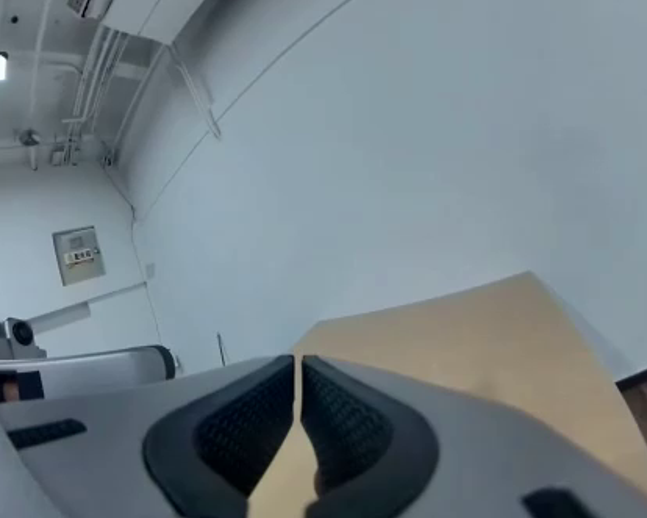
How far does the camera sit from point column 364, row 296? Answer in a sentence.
Point column 364, row 296 appears at a camera distance of 1.087 metres.
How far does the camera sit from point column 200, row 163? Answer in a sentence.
Point column 200, row 163 appears at a camera distance of 1.389 metres.
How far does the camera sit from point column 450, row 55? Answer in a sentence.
Point column 450, row 55 appears at a camera distance of 0.667 metres.
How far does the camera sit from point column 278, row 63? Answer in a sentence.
Point column 278, row 63 appears at a camera distance of 0.973 metres.
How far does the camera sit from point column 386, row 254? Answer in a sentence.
Point column 386, row 254 appears at a camera distance of 0.998 metres.
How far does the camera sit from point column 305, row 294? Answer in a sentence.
Point column 305, row 294 appears at a camera distance of 1.238 metres.
